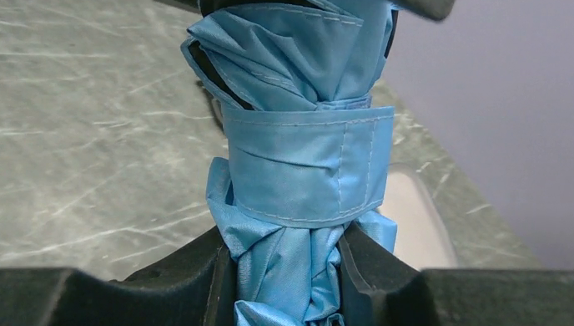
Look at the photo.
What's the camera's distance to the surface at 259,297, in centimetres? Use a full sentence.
The camera is separated from the surface at 259,297 by 9.1 cm.

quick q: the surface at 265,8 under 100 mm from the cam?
Yes

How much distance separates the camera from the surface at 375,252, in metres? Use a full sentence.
The distance between the lens and the surface at 375,252 is 0.087 m.

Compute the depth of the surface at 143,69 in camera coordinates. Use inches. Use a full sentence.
From where the picture was taken, the surface at 143,69 is about 19.0 in away.

